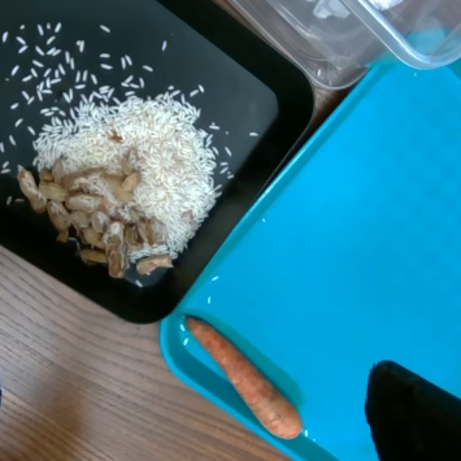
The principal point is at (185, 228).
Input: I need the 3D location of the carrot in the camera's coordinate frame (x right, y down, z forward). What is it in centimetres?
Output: (6.8, 13.6, 30.6)
